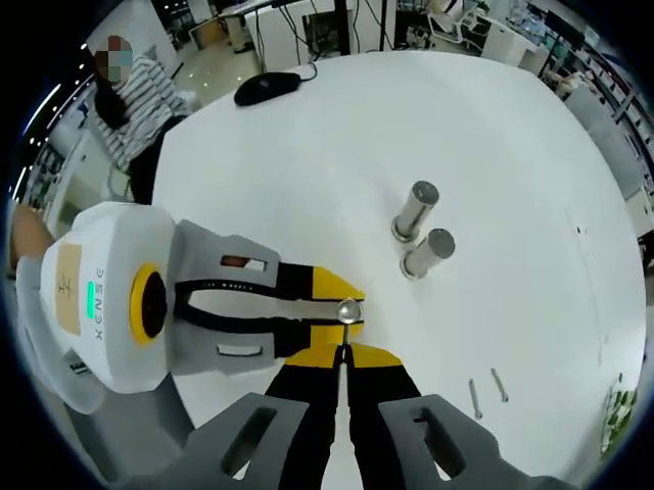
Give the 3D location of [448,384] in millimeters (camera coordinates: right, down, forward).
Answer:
(99, 122, 149)

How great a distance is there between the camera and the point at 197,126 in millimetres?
271

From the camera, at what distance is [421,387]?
5.94 inches

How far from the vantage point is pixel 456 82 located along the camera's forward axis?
0.881 ft

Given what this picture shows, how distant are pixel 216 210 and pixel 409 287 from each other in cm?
21.6

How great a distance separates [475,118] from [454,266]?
24.5 centimetres

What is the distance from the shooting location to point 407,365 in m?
0.16

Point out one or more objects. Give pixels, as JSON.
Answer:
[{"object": "person", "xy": [128, 86]}, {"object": "thin cotter pin", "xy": [346, 335]}]

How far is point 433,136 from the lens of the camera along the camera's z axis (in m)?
0.23

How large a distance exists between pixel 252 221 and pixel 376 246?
0.12 m

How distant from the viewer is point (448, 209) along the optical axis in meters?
0.20

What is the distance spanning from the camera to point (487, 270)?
17.5 centimetres

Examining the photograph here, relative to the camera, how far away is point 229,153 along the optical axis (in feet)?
0.78

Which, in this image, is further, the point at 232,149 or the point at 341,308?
the point at 232,149

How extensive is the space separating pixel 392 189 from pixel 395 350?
0.496 feet

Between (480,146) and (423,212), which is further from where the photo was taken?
(480,146)

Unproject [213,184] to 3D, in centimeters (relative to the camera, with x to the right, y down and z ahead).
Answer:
(-15.3, -8.0, 22.6)

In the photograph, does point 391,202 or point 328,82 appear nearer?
point 391,202
